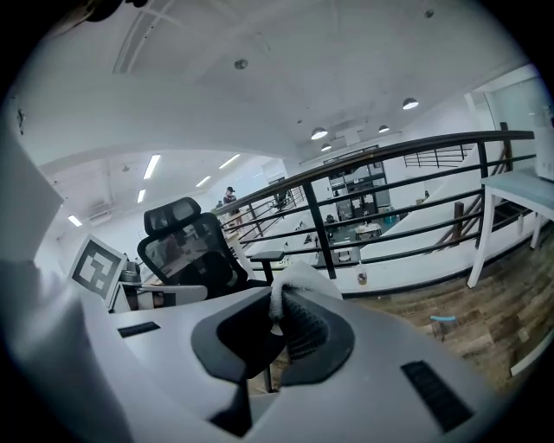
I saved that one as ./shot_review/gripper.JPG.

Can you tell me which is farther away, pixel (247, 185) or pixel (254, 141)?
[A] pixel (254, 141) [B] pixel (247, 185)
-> [B] pixel (247, 185)
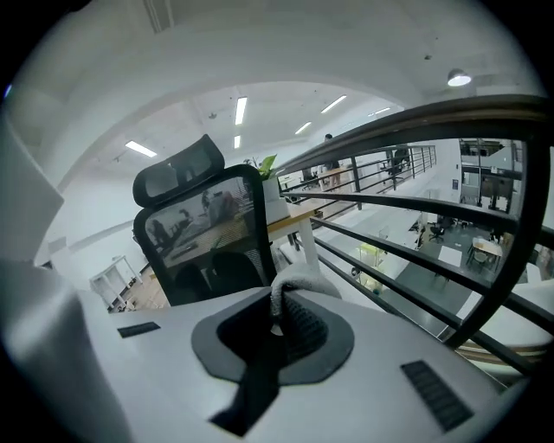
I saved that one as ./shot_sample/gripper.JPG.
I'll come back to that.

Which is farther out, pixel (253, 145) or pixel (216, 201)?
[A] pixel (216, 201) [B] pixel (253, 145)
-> [B] pixel (253, 145)
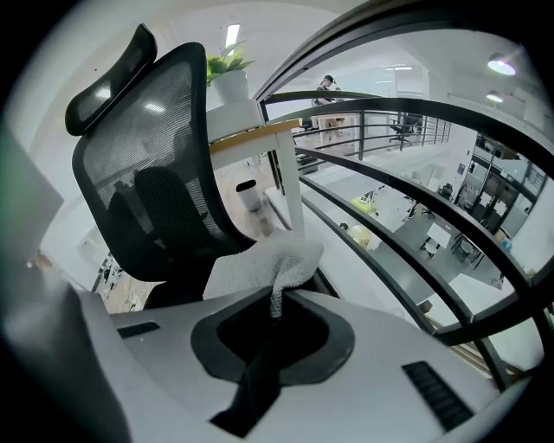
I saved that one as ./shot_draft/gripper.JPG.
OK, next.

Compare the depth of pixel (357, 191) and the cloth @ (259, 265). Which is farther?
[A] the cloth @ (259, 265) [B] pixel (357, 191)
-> [B] pixel (357, 191)
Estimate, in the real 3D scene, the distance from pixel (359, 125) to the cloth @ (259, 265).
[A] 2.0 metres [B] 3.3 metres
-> [A] 2.0 metres
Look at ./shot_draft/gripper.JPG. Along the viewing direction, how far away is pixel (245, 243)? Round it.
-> 0.3 metres.
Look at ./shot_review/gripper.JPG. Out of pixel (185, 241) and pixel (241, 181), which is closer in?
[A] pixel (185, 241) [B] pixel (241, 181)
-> [A] pixel (185, 241)
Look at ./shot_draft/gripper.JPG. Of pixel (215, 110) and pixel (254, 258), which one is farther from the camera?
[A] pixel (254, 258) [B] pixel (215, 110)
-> [B] pixel (215, 110)
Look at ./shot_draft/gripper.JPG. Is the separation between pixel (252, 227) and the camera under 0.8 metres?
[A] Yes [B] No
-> [B] No
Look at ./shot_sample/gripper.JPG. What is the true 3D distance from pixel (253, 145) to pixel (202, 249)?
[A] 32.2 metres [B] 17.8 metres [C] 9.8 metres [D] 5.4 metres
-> [D] 5.4 metres
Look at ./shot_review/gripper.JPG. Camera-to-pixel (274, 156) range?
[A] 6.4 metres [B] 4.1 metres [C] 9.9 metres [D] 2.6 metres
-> [B] 4.1 metres
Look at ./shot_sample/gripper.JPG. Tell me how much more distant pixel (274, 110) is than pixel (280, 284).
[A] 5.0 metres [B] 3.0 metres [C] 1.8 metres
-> [B] 3.0 metres
